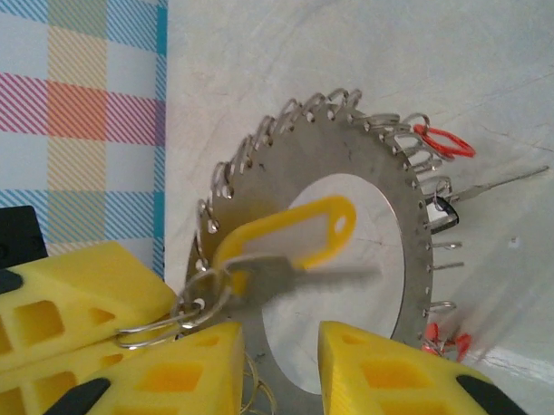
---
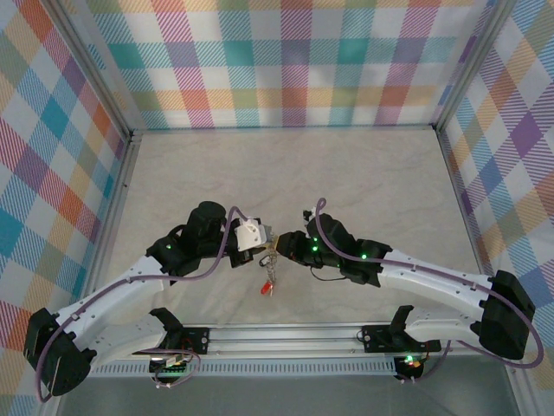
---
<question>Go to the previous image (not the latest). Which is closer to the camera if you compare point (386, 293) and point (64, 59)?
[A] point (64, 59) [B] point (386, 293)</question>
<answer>[B] point (386, 293)</answer>
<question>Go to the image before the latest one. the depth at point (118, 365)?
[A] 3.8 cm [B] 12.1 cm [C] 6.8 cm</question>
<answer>[C] 6.8 cm</answer>
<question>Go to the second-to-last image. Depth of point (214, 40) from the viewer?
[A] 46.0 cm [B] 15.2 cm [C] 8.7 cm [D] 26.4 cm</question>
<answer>[A] 46.0 cm</answer>
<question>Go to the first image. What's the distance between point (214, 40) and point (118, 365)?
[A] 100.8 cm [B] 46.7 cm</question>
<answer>[B] 46.7 cm</answer>
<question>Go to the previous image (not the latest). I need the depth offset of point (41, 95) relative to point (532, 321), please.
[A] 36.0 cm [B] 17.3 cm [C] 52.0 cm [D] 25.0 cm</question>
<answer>[A] 36.0 cm</answer>
